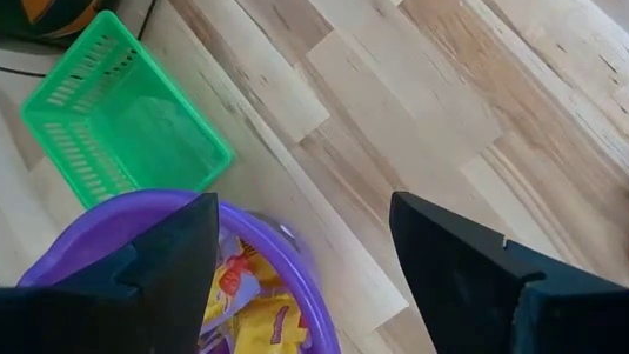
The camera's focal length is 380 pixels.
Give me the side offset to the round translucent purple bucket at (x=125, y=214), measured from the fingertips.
Left 86 millimetres.
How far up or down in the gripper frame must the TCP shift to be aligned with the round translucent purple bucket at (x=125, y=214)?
Down 45 millimetres.
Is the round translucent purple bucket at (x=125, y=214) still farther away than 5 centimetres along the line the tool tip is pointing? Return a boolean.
True
